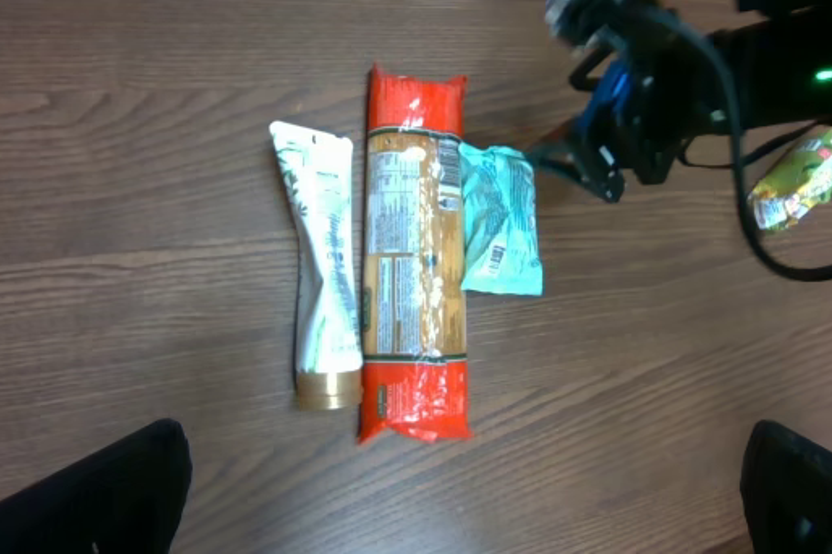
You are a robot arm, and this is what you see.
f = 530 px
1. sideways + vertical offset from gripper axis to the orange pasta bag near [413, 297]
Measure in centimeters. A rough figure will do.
Left 3 cm; down 13 cm
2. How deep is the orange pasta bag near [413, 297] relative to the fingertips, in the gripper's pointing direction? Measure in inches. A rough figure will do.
11 in
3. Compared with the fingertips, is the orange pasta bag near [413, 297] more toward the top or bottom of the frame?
Top
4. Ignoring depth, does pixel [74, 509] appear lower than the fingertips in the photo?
Yes
